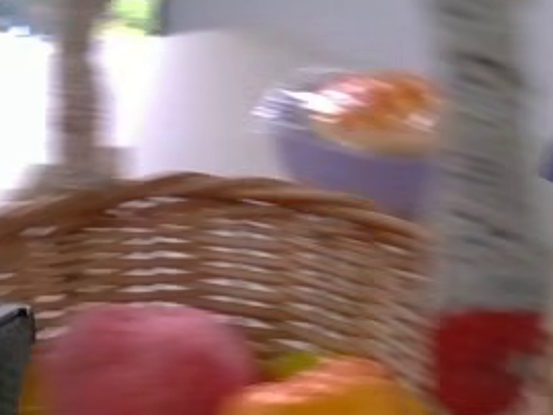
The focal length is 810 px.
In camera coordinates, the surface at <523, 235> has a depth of 12 centimeters.
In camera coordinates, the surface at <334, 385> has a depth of 21 centimeters.
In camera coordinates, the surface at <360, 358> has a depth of 32 centimeters.
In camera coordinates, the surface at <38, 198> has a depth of 27 centimeters.
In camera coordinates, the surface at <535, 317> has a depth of 12 centimeters.
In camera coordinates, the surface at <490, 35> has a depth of 12 centimeters.
